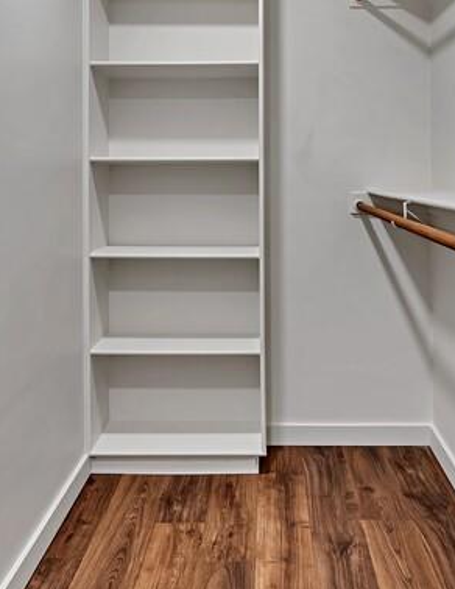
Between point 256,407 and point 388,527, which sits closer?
point 388,527

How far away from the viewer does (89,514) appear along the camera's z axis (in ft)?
7.44

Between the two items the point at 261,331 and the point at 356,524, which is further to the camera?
the point at 261,331

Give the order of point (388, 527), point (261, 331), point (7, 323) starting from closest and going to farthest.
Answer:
point (7, 323) < point (388, 527) < point (261, 331)

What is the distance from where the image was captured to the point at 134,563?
1.97 metres

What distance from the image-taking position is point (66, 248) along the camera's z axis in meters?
2.24

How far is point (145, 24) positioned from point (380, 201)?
3.83ft

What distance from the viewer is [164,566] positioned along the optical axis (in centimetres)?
194

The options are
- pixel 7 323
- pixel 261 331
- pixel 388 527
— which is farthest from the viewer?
pixel 261 331

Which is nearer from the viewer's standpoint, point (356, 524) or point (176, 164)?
point (356, 524)

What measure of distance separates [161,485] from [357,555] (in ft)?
2.66

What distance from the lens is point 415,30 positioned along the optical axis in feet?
8.58

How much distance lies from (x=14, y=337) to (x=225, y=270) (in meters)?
1.10

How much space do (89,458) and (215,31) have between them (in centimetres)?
171

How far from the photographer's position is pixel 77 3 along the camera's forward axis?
7.49ft

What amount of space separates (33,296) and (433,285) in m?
1.55

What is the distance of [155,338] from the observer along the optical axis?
2711mm

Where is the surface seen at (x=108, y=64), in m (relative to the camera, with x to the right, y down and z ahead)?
(-0.42, -0.82, 2.40)

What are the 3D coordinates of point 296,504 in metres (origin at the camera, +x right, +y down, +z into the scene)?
(0.24, 0.70, 2.29)

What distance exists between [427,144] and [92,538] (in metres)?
1.89

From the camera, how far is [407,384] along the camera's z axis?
275 cm

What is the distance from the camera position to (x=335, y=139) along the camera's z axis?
2.67m

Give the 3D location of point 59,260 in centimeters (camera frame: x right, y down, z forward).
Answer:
(-53, -11, 217)
